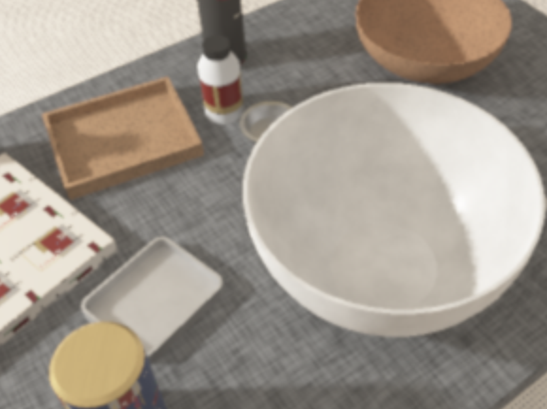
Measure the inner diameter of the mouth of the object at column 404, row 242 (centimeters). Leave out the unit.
24.8
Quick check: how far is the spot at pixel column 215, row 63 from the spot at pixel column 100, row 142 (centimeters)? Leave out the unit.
16.4
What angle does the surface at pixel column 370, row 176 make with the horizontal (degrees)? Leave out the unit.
49
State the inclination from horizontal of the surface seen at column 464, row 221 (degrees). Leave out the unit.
48
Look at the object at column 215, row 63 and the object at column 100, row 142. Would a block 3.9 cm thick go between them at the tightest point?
No.
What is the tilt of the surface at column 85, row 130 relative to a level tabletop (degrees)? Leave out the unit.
0
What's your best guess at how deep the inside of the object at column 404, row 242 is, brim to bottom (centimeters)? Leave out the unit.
12.5
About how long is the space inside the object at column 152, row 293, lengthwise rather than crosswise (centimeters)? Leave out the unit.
10.0
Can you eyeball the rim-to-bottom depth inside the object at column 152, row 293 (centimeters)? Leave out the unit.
1.3
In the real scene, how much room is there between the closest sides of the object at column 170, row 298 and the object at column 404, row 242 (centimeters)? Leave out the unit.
6.7
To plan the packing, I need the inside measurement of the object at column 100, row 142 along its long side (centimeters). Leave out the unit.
14.1
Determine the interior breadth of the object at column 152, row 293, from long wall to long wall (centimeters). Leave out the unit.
8.5
